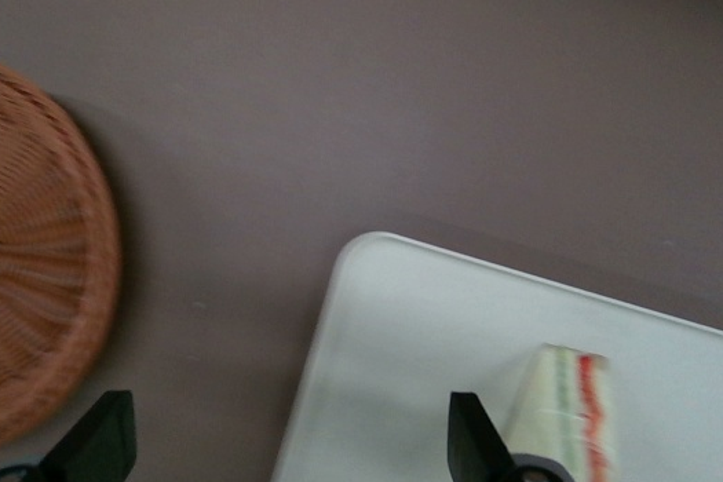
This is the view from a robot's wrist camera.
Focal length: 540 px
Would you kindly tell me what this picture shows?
It shows a robot gripper's dark fingers above a greyish-brown surface with part of a woven basket and a white tray-like object holding a pale, striped item.

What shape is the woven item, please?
It looks round, though only part of it is in view.

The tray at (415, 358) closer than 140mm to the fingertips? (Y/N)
N.

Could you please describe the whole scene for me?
A round, brown woven basket sits at the left edge on a plain greyish-brown surface, and a white tray-like object with a rounded corner fills the lower right. On the white object is a pale item with a red stripe and a green stripe. Two dark gripper fingers reach in from the bottom of the view.

